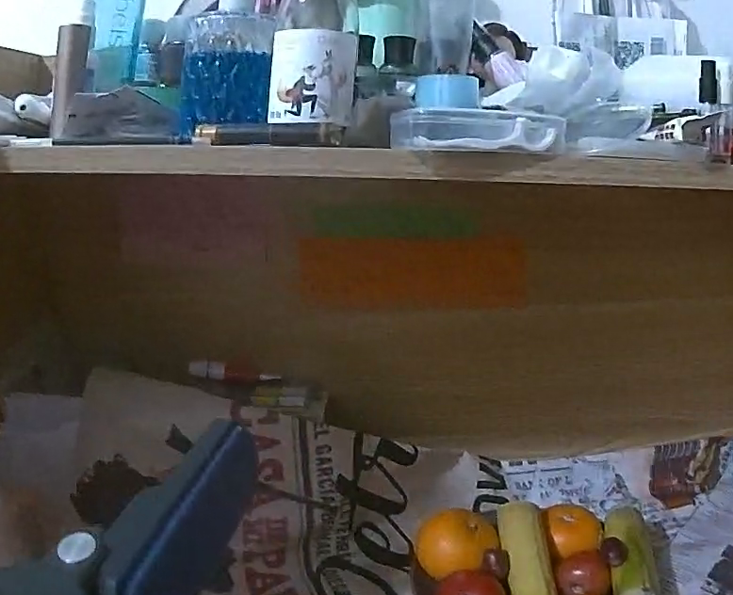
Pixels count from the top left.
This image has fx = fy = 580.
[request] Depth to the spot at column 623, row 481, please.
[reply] 54.8 cm
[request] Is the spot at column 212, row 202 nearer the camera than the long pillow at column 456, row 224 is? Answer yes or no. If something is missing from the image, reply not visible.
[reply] not visible
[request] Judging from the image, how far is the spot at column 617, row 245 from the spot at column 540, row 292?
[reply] 8.8 cm
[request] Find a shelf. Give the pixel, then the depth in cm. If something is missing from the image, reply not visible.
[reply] column 441, row 166, 28.4 cm
